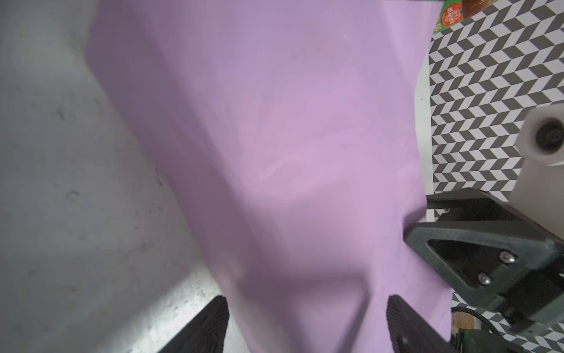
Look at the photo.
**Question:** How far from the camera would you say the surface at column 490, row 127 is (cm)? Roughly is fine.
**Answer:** About 50 cm.

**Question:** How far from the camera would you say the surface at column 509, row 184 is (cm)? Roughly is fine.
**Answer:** About 49 cm.

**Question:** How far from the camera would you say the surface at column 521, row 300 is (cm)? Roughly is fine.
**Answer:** About 12 cm.

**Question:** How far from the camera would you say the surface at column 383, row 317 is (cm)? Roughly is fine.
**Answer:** About 13 cm.

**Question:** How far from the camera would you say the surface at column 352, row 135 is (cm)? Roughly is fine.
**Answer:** About 7 cm.

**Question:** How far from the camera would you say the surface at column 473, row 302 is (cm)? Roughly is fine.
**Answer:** About 14 cm.

